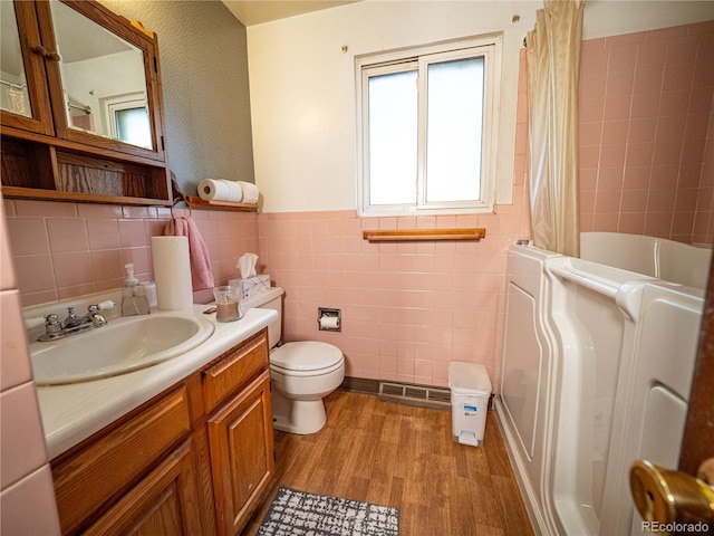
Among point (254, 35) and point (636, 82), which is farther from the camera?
point (254, 35)

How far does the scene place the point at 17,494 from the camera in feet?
0.96

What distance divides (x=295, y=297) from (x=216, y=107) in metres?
1.22

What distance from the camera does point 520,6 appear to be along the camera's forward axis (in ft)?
4.72

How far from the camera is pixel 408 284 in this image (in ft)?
5.83

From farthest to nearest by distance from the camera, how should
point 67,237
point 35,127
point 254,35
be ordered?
point 254,35, point 67,237, point 35,127

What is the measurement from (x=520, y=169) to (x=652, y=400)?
1318 millimetres

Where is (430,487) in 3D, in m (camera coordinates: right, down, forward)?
(0.32, 0.97, 1.26)

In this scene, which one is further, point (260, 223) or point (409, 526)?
point (260, 223)

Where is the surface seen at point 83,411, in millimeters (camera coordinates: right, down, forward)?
(-505, 264, 526)

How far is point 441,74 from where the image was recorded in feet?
5.47

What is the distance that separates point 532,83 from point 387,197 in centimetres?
92

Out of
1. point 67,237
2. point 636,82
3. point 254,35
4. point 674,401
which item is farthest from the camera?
point 254,35

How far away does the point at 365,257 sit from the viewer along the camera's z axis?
71.7 inches

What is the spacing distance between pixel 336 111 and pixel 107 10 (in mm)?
1057

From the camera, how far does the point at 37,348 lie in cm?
75

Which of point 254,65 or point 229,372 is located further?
point 254,65

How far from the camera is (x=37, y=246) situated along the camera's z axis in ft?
2.81

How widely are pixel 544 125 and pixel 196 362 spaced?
171 centimetres

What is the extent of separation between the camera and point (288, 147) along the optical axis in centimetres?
185

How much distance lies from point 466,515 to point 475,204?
1.49m

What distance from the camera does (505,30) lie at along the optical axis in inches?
57.9

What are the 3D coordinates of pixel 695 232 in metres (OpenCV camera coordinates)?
(1.76, -0.18, 1.48)
